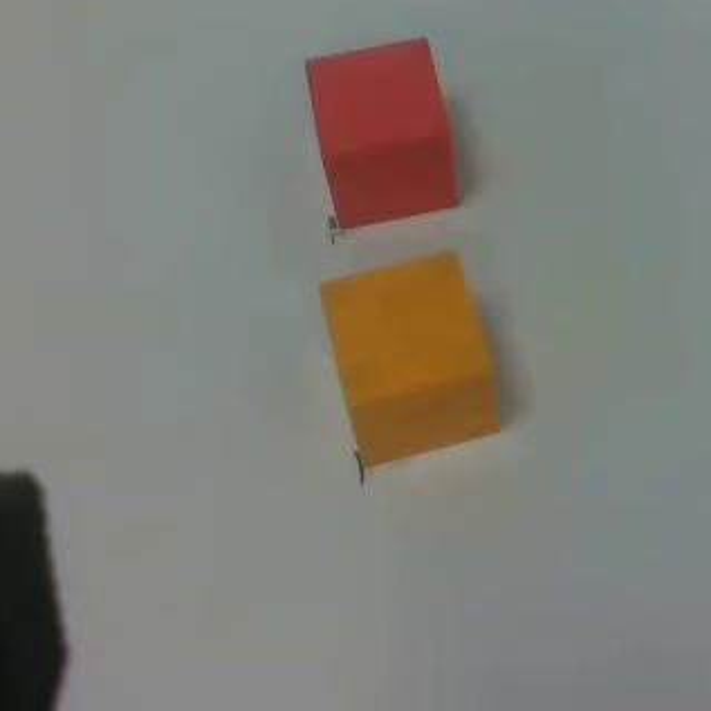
- How wide is the loose red cube at (382, 126), so I know how far to open the claw?
- around 4.1 cm
- Find the depth of the loose red cube at (382, 126).
- around 41.7 cm
- Report the depth value at the loose orange cube at (407, 355).
- around 37.2 cm
- What's the length of the vector from the loose orange cube at (407, 355) to the loose red cube at (382, 126)?
- around 7.9 cm
- The loose orange cube at (407, 355): how wide?
- around 4.2 cm
